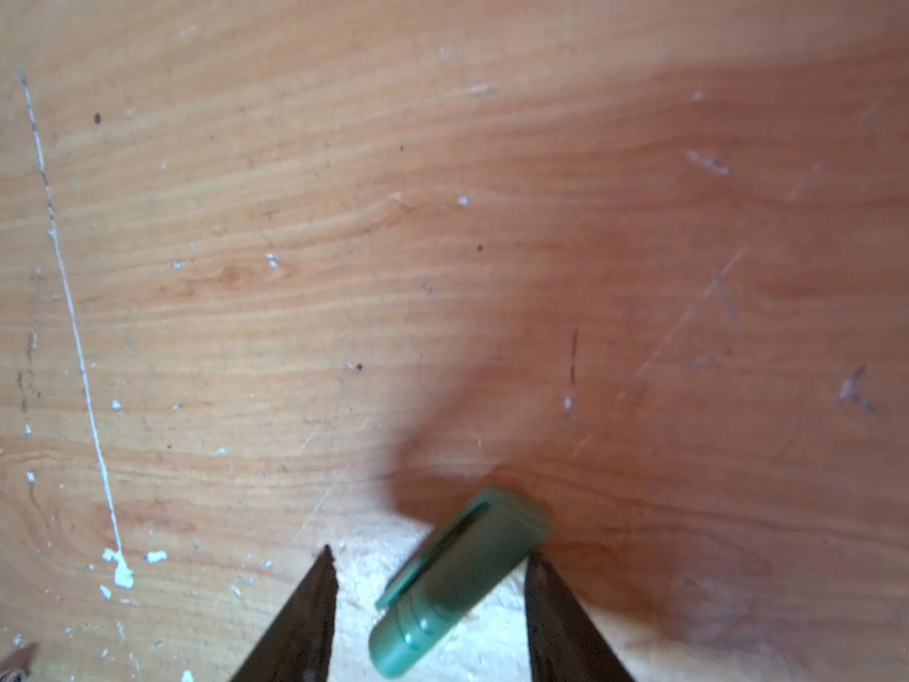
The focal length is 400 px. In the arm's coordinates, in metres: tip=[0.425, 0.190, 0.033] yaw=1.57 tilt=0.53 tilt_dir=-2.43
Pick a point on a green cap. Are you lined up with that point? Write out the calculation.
Green cap: pixel (453, 582)
Where the gripper would land: (432, 565)
Offset right in the picture ≈ 0.006 m
Offset up in the picture ≈ -0.002 m
Picture right, in the arm's axes = (cos(yaw), sin(yaw)) = (cos(1.57), sin(1.57)) = (0.001, 1.000)
Picture up, in the arm's axes = (-sin(yaw), cos(yaw)) = (-1.000, 0.001)
Move = offset right × picture right + offset up × picture up = 0.006 × (0.001, 1.000) + (-0.002) × (-1.000, 0.001) = (0.002, 0.006) m
New position = tip + move = (0.425, 0.190) + (0.002, 0.006) = (0.427, 0.196) m
Length of the move = √(0.002² + 0.006²) = 0.006 m
Lined up (within 0.02 m)? 0.006 < 0.02, so yes
